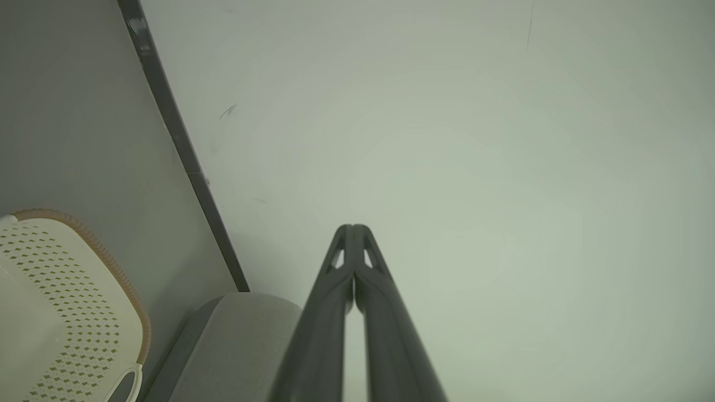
Query: Depth check: which is nearer the camera, the spot at pixel 99,386 or the spot at pixel 335,213? Answer in JSON.
Result: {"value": "spot at pixel 99,386"}
Query: Which object has the greater depth, the spot at pixel 77,17 or the spot at pixel 229,278? Answer in JSON.
Result: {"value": "spot at pixel 229,278"}
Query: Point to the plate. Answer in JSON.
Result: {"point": null}
Query: Where in the image do you see the basket, and how far from the camera (in inches)? Answer in JSON.
Result: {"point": [112, 262], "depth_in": 15.1}
